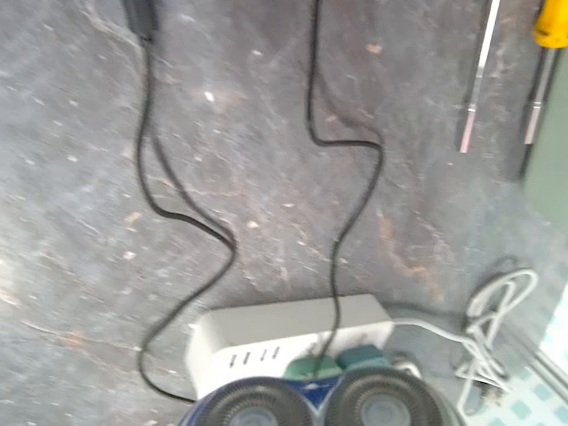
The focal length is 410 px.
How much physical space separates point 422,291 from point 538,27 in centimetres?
22.4

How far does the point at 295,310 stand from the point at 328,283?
0.03m

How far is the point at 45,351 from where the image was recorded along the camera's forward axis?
22.1 cm

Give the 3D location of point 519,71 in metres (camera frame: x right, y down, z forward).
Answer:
(0.165, -0.092, 0.280)

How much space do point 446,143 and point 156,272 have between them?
207 millimetres

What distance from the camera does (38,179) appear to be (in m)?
0.18

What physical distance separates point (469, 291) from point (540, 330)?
0.35m

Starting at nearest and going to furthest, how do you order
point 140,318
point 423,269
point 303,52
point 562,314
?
point 303,52
point 140,318
point 423,269
point 562,314

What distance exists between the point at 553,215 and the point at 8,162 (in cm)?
36.4

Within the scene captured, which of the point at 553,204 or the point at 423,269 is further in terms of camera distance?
the point at 423,269

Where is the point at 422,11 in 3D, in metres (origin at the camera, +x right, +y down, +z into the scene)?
(0.074, -0.099, 0.219)

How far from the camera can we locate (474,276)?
0.42 meters

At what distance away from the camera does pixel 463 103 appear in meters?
0.27

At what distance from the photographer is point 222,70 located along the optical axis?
0.617 feet

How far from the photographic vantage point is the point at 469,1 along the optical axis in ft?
0.76

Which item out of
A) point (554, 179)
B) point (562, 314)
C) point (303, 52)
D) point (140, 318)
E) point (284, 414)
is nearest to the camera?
point (284, 414)

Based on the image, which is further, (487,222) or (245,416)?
(487,222)

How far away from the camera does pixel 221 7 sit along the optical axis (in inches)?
6.87

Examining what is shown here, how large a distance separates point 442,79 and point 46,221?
22.5 cm

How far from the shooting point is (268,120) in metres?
0.21

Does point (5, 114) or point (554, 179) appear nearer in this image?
point (5, 114)

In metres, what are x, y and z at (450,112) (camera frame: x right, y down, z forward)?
(0.112, -0.062, 0.270)

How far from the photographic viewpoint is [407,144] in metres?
0.27
